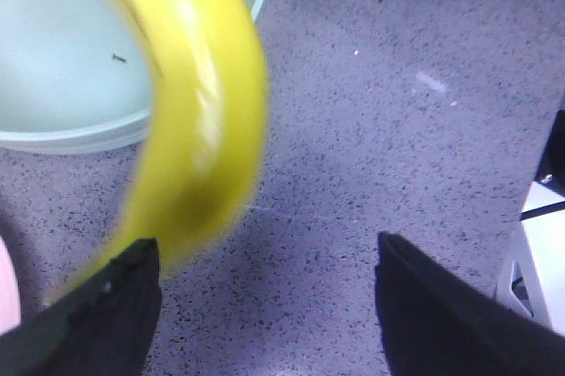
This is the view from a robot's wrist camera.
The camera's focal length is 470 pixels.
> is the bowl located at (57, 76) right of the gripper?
No.
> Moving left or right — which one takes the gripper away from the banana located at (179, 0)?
Right.
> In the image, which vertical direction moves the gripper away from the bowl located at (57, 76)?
Down.
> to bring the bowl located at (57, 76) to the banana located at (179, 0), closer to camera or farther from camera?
Closer.
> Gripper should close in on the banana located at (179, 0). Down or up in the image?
Up.
